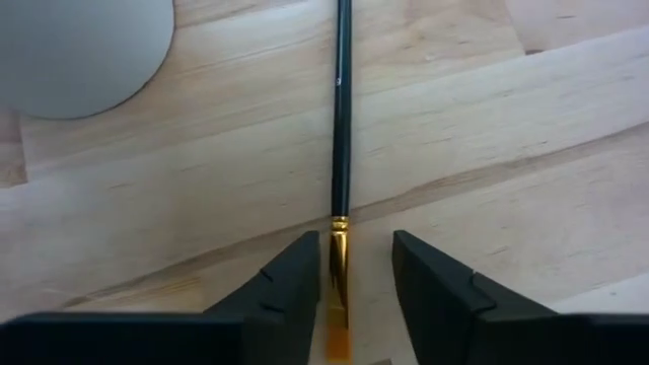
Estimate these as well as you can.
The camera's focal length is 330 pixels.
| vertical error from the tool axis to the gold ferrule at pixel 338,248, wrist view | 4 mm down |
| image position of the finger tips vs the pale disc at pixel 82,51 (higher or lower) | lower |
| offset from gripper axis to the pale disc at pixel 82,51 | 105 mm left; 61 mm up |
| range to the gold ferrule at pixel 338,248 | 114 mm |
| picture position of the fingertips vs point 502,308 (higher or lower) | higher |
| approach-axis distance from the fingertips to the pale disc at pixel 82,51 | 39 mm |
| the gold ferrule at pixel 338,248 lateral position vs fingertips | 6 mm left |
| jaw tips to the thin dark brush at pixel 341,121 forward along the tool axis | 27 mm |
